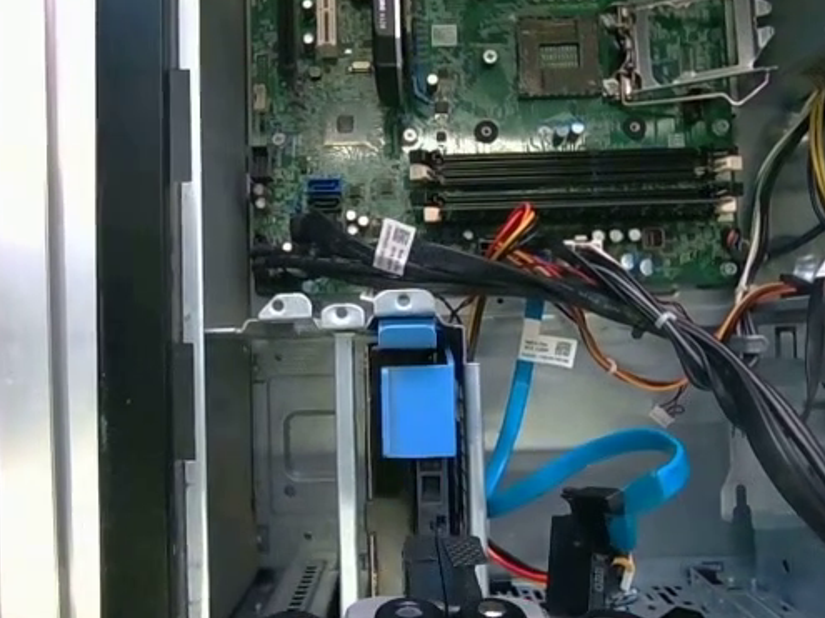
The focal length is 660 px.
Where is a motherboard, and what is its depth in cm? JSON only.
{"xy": [464, 62], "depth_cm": 33.7}
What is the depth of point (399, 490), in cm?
19.4
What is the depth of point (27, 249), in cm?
35.5
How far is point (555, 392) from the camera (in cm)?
34.4
